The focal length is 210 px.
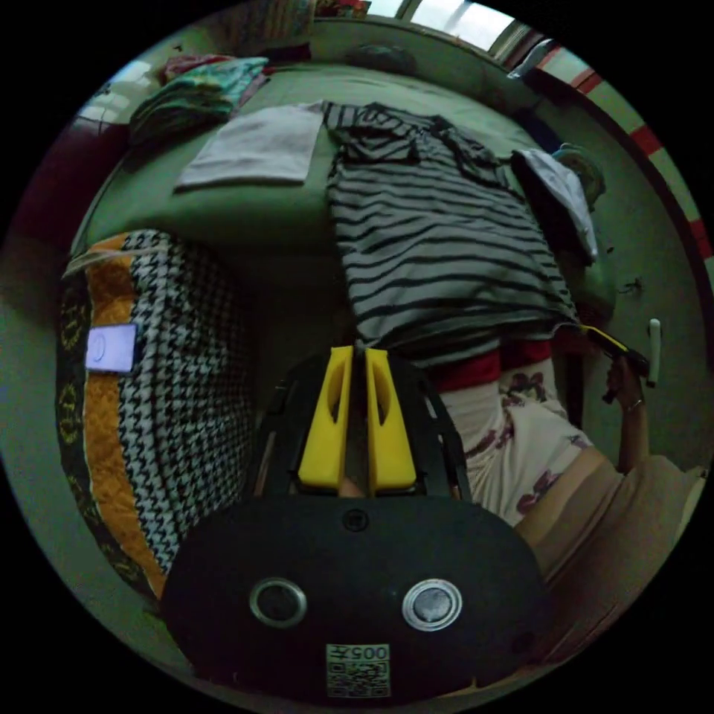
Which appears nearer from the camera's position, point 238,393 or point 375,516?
point 375,516

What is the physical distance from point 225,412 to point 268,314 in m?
0.349

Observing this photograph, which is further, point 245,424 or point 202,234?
point 245,424

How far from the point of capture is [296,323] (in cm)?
66.4

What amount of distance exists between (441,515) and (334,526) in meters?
0.030

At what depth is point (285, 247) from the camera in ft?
1.171

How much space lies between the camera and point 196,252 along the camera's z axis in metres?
0.314

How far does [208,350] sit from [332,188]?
16.47 inches

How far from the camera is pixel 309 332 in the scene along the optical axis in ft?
2.201

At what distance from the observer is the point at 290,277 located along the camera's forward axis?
0.527 meters

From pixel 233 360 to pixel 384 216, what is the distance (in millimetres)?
482

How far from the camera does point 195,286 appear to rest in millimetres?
338

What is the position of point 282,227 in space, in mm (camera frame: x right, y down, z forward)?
(-136, -240, 311)

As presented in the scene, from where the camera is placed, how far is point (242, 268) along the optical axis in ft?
1.483

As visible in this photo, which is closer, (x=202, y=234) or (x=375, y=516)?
(x=375, y=516)

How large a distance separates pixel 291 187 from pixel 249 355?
48.2cm

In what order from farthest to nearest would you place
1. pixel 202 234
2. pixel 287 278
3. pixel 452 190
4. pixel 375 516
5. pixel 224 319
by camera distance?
1. pixel 287 278
2. pixel 224 319
3. pixel 452 190
4. pixel 202 234
5. pixel 375 516

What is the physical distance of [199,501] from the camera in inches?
11.52

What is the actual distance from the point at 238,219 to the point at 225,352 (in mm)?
311

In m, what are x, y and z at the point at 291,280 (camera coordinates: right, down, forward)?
(-0.193, -0.236, 0.548)

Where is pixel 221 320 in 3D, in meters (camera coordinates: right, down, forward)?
(-0.341, -0.106, 0.442)

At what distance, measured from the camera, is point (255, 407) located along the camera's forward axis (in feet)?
2.131

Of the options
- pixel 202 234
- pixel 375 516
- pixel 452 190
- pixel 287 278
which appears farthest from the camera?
pixel 287 278
